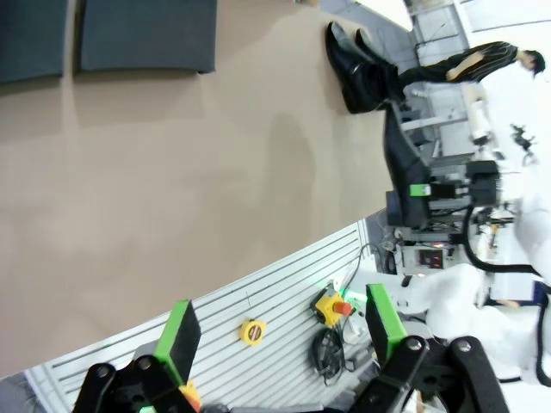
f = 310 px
Please report the distance between the lens and the held shoe seen at (x=400, y=163).
[1] 23.6 inches [2] 11.1 inches
Answer:
1
For this image, determine the depth of the slatted white panel seen at (x=258, y=301).
[1] 54.7 inches [2] 29.6 inches [3] 16.0 inches
Answer:
2
Say the depth of the point at (x=31, y=265).
[1] 22.4 inches [2] 12.7 inches [3] 7.2 inches [4] 39.4 inches
Answer:
2
